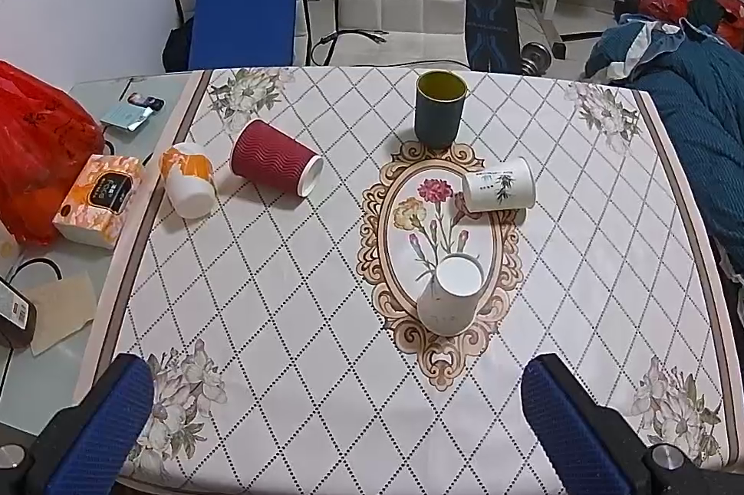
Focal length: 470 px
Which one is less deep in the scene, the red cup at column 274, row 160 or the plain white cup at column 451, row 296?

It looks like the plain white cup is nearer.

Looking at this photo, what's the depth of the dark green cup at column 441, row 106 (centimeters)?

It's 61 cm away.

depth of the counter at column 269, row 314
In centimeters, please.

Depth: 55 cm.

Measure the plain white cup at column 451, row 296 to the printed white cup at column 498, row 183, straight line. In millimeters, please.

approx 187 mm

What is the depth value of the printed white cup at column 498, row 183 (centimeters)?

Close to 57 cm.

